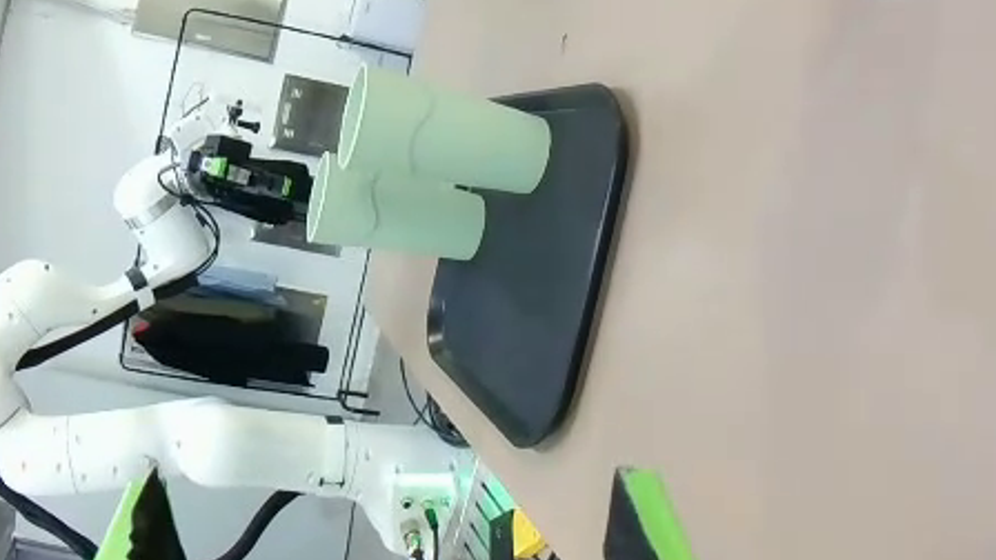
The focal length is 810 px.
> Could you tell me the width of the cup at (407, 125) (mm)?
69 mm
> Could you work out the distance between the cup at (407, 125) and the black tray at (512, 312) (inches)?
6.7 in
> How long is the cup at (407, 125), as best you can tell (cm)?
16.8 cm
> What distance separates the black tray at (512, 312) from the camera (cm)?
64.0 cm
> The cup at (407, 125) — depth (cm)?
59.6 cm
